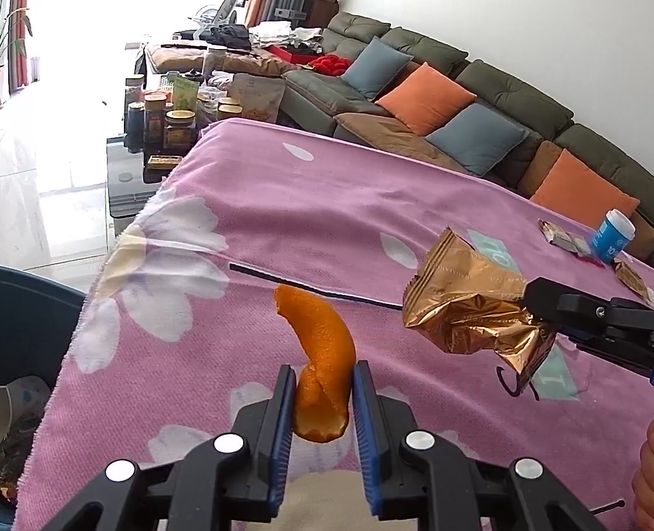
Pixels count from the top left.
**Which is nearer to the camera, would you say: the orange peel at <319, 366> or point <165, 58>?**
It's the orange peel at <319, 366>.

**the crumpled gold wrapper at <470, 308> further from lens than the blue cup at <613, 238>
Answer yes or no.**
no

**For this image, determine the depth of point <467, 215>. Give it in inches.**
Depth: 13.3 inches.

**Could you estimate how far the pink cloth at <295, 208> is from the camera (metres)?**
The depth is 0.247 metres.

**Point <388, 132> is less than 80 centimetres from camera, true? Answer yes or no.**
no

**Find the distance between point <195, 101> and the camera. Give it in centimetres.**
Somewhere near 86.4 centimetres.

